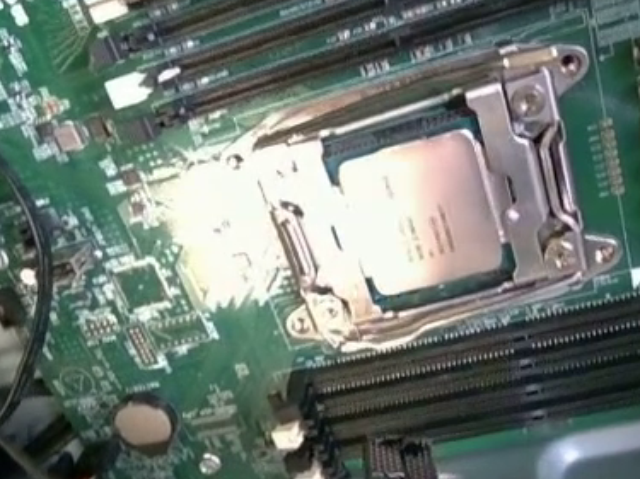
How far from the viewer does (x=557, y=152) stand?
0.179 metres

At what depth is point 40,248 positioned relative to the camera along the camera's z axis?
189 mm

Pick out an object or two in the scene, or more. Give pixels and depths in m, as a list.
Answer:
- cpu (420, 212): 0.187 m
- green motherboard (183, 282): 0.216 m
- metal-framed socket (538, 178): 0.180 m

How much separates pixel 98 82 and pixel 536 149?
0.403ft

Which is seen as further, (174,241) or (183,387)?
(183,387)

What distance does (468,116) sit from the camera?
0.177 metres

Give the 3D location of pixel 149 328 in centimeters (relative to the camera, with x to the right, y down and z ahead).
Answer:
(-5.6, 3.0, 22.4)

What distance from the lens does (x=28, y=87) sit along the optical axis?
7.71 inches

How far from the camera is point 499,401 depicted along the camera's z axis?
0.709 feet

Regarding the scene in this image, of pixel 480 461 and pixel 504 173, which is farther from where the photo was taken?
pixel 480 461

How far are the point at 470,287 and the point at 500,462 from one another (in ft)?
0.219

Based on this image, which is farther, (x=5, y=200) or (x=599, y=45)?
(x=5, y=200)

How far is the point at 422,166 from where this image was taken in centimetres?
18.2

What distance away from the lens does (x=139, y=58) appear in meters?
0.180

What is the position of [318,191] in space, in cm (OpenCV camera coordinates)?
(0.0, -1.3, 19.0)

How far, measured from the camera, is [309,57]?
180 mm

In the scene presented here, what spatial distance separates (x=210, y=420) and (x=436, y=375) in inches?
3.22
